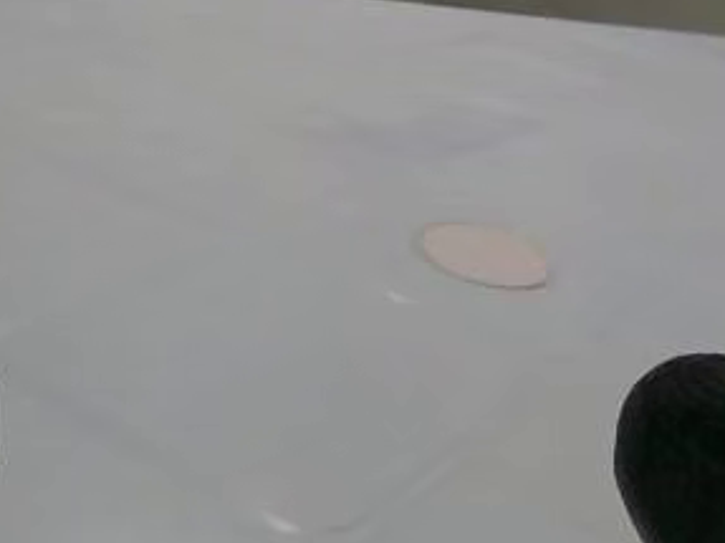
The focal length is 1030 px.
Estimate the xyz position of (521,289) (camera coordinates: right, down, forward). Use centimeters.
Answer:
(5.5, 0.7, 36.5)

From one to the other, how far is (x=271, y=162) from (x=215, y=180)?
0.034 metres

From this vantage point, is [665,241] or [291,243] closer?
[291,243]

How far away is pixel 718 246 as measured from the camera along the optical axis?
1.414 feet

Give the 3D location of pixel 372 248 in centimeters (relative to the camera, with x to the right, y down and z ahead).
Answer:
(0.3, -0.8, 37.3)

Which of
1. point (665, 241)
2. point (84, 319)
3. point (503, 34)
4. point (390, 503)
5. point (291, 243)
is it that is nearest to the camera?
point (390, 503)

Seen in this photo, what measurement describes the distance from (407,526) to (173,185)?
0.638 feet

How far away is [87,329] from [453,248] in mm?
149

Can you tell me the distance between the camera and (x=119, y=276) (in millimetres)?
321

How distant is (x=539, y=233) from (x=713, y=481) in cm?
32.3

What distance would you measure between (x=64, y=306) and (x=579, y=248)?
7.94 inches

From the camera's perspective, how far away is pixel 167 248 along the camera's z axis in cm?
34.5

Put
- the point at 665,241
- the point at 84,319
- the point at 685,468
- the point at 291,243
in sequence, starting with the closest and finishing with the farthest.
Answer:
1. the point at 685,468
2. the point at 84,319
3. the point at 291,243
4. the point at 665,241

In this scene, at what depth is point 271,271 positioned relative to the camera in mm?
344

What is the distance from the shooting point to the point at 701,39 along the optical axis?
84.1 centimetres

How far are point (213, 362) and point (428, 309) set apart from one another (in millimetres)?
83

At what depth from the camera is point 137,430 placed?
9.97 inches

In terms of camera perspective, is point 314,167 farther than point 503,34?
No

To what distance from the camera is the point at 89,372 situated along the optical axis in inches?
10.68

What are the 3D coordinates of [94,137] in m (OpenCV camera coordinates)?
(-0.112, -0.056, 0.423)

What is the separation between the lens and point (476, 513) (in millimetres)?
251

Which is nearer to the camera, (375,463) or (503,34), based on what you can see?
(375,463)

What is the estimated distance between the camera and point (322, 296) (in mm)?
334
